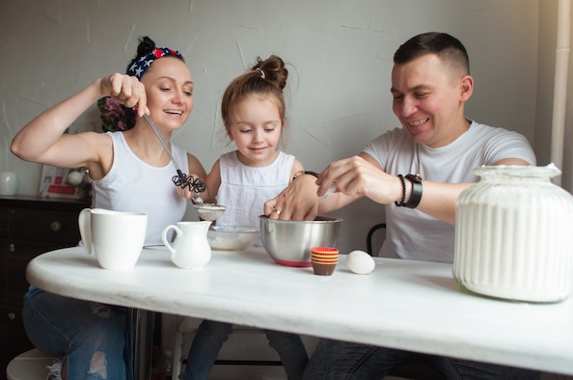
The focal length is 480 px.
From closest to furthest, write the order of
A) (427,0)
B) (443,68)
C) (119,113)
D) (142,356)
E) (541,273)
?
(541,273)
(142,356)
(443,68)
(427,0)
(119,113)

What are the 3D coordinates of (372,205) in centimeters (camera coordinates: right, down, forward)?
(34, 6, 189)

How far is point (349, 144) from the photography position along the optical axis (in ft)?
6.28

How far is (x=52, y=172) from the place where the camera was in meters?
2.46

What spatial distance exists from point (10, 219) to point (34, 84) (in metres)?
0.79

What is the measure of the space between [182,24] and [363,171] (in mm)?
1473

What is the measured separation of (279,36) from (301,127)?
1.30 ft

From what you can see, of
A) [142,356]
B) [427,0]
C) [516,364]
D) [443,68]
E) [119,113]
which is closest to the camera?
[516,364]

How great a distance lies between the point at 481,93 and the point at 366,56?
0.46 m

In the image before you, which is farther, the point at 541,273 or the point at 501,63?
the point at 501,63

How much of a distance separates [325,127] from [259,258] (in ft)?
3.09

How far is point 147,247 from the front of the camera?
1261 mm

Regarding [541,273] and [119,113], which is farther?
[119,113]

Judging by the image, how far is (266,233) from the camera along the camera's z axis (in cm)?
105

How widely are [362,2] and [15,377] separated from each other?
1675mm

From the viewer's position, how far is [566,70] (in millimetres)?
1300

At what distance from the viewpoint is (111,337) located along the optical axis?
1.09 m

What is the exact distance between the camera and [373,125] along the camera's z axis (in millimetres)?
1878

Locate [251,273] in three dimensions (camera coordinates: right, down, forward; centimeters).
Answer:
(-7, 17, 95)

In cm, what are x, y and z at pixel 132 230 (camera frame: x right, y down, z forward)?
(-30, 8, 92)

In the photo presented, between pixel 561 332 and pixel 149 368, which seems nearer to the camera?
pixel 561 332

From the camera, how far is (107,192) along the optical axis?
1.53m

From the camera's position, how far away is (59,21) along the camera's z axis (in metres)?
2.47
